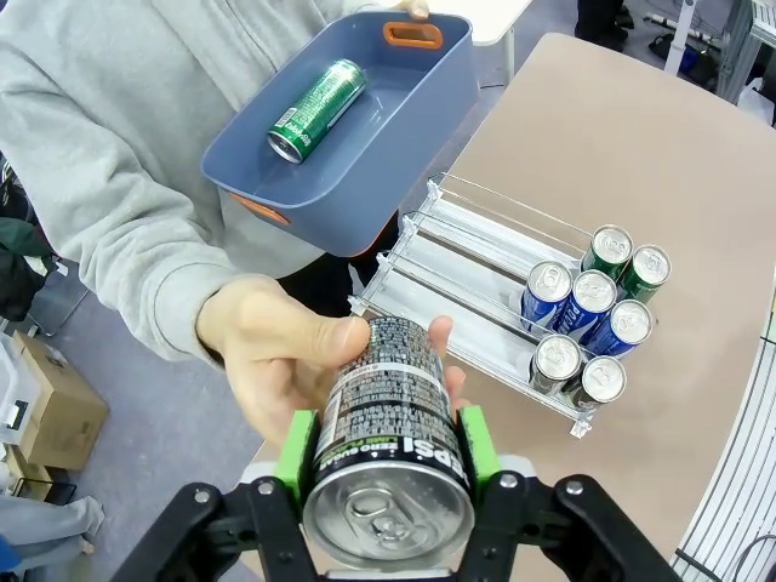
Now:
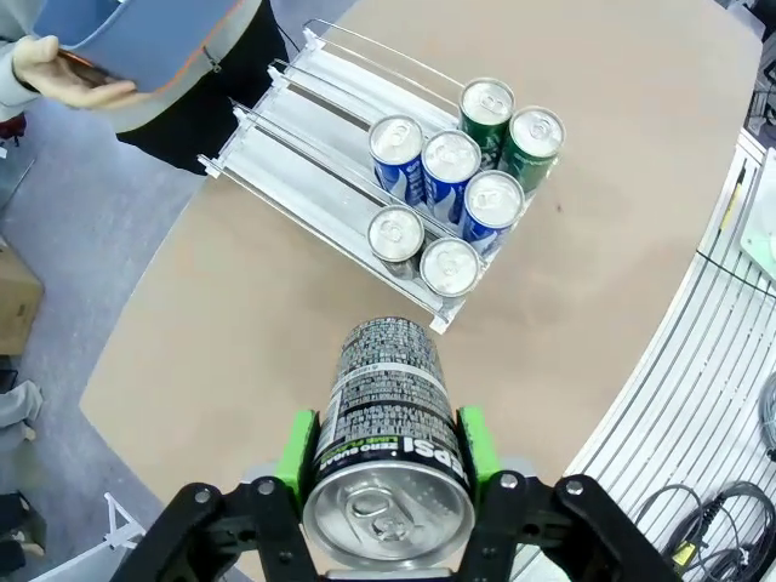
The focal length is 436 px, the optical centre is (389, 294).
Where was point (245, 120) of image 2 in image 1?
[385, 264]
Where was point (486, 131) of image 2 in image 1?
[611, 268]
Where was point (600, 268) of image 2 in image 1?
[693, 365]
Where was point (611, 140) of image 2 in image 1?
[686, 257]
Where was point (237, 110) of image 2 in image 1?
[379, 256]
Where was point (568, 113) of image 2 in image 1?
[651, 239]
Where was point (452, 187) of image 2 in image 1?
[597, 315]
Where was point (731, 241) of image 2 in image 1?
out of view
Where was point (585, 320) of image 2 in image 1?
[687, 409]
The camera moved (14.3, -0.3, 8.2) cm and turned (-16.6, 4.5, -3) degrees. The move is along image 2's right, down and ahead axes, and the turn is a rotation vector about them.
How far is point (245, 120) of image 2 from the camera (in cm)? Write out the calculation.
Same point in image 1: (385, 264)
Lens distortion: too large to triangulate
Depth by eye ≈ 53.3 cm
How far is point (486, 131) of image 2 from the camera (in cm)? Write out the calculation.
Same point in image 1: (611, 268)
Lens distortion: too large to triangulate
Depth by eye ≈ 37.9 cm
